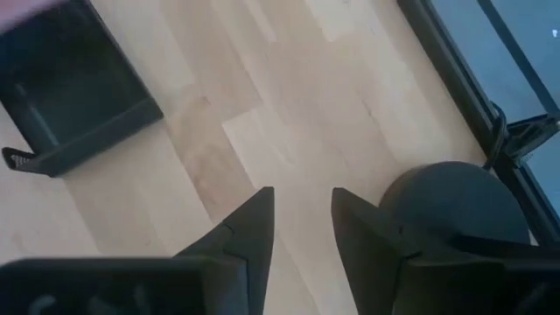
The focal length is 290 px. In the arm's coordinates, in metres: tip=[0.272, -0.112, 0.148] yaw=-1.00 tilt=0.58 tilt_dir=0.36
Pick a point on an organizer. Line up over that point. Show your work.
Organizer: at (75, 100)
Spot straight below the gripper: (267, 211)
Offset right in the image ≈ -0.173 m
Offset up in the image ≈ 0.096 m
Image right, in the arm's axes = (cos(yaw), sin(yaw)) = (cos(-1.00), sin(-1.00)) = (0.540, -0.841)
Image up, in the arm's axes = (-sin(yaw), cos(yaw)) = (0.841, 0.540)
Move = offset right × image right + offset up × image up = -0.173 × (0.540, -0.841) + 0.096 × (0.841, 0.540) = (-0.013, 0.197) m
Target = tip + move = (0.272, -0.112) + (-0.013, 0.197) = (0.259, 0.085) m
Length of the move = √((-0.013)² + 0.197²) = 0.197 m
Lined up already (within 0.02 m)? 0.197 ≥ 0.02, so no
